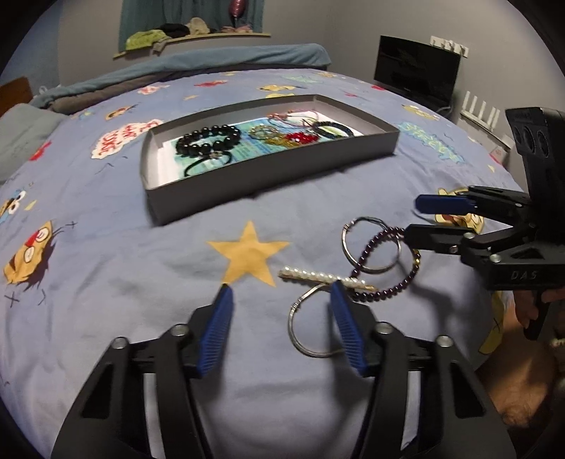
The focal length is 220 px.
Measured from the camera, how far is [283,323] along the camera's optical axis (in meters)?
0.119

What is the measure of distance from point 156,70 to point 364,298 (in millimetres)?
1237

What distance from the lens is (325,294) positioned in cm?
13.4

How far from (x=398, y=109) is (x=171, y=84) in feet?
2.875

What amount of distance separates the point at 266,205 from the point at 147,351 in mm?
135

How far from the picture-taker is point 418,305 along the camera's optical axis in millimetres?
129

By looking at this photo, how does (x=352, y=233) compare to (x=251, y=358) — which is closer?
(x=251, y=358)

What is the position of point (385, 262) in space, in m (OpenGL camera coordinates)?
(0.077, -0.022, -0.150)

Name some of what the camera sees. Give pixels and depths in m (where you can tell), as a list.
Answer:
- grey tray [272, 173]: 0.179 m
- pearl hair clip [325, 279]: 0.137 m
- black bead bracelet [208, 139]
- black screen [417, 71]: 0.991 m
- purple bead bracelet [388, 279]
- blue cartoon-print sheet [106, 282]: 0.110 m

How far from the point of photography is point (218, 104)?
1.310ft

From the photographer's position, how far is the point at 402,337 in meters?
0.067

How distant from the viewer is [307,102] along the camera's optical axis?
34.1cm

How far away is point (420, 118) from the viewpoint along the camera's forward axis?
46.2 centimetres

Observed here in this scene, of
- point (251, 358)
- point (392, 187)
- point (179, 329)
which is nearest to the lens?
point (179, 329)

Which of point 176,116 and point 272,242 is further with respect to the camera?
point 176,116

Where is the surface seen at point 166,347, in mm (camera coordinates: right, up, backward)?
(-42, -41, -63)

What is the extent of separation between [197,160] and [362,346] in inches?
9.19

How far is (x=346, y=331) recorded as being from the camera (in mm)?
87
